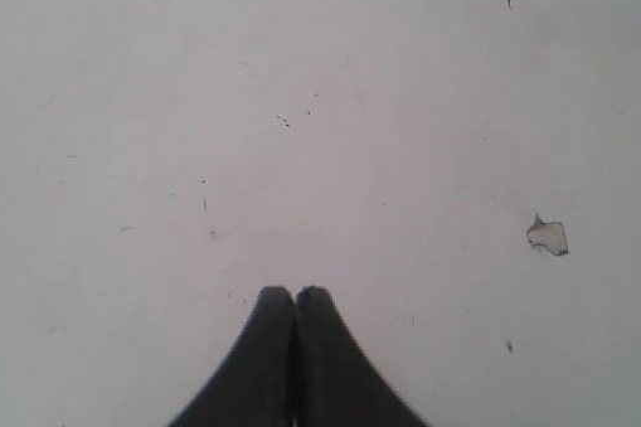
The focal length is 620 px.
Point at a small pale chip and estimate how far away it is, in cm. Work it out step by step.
Location: (547, 236)
Endpoints: (528, 230), (566, 240)
Span in pixels = sqrt((566 - 528)**2 + (240 - 230)**2) = 39 px
Physical span ~ 1.9 cm
Depth = focal length * physical span / span in pixels = 620 * 1.9 / 39 = 30.2 cm
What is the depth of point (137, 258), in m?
0.253
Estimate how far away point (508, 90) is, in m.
0.379
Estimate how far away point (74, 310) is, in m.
0.235
